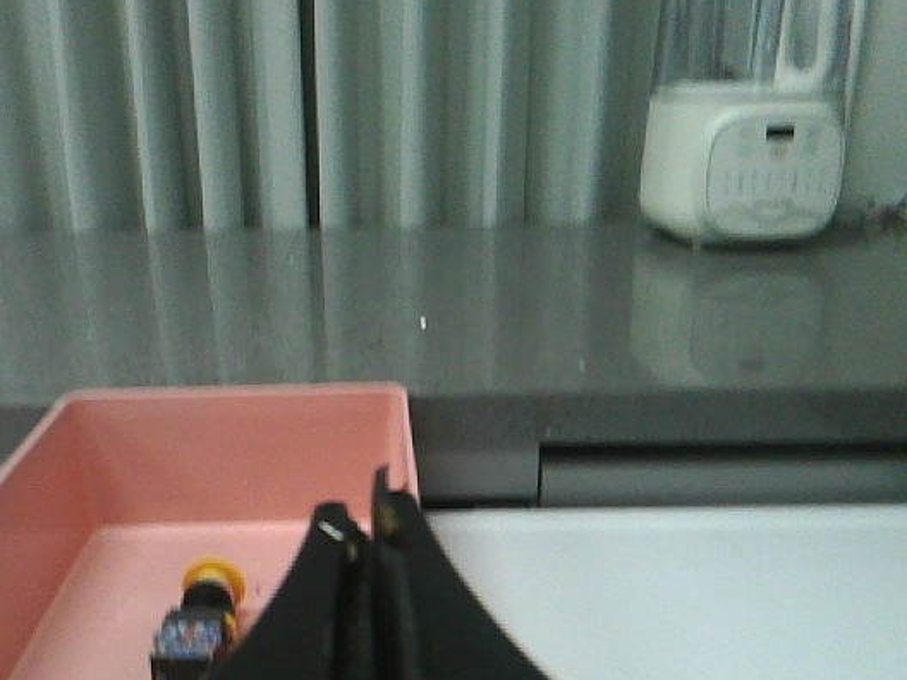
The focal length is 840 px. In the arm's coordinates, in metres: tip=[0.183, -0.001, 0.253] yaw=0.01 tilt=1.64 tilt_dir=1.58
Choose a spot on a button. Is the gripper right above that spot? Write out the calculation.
Button: at (198, 629)
Spot straight below the gripper: below the picture
Gap right in the picture ≈ -0.098 m
Gap up in the picture ≈ 0.288 m
Picture right, in the arm's axes = (cos(yaw), sin(yaw)) = (cos(0.01), sin(0.01)) = (1.000, 0.010)
Picture up, in the arm's axes = (-sin(yaw), cos(yaw)) = (-0.010, 1.000)
Move = gap right · picture right + gap up · picture up = -0.098 · (1.000, 0.010) + 0.288 · (-0.010, 1.000) = (-0.101, 0.287) m
New position = tip + move = (0.183, -0.001) + (-0.101, 0.287) = (0.082, 0.286) m
Distance to move = √((-0.101)² + 0.287²) = 0.304 m
Lined up (within 0.02 m)? 0.304 ≥ 0.02, so no
